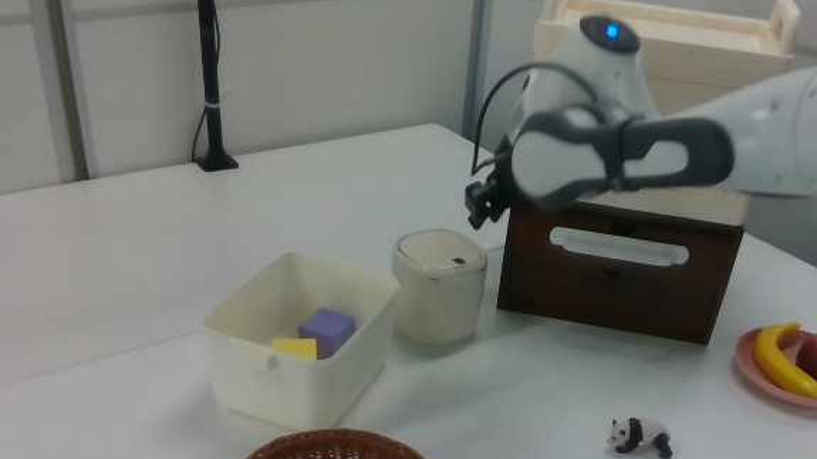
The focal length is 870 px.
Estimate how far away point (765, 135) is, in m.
0.722
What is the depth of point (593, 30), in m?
0.902
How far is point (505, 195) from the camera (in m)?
1.111
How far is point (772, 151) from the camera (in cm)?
72.2
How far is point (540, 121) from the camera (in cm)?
86.7
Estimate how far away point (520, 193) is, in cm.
114.0
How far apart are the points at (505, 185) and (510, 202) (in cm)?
7.0
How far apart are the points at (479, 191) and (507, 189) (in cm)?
4.0
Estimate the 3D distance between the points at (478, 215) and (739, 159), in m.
0.446
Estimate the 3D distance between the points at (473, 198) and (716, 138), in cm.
40.7
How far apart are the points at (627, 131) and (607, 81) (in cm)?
13.9
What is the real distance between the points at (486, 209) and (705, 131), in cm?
43.8
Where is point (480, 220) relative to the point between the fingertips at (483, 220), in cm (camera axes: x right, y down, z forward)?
-0.5, 0.4, -3.2
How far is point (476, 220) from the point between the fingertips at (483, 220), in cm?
3.8
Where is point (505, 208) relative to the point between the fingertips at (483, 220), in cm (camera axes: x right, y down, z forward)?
2.8, -1.4, -2.2
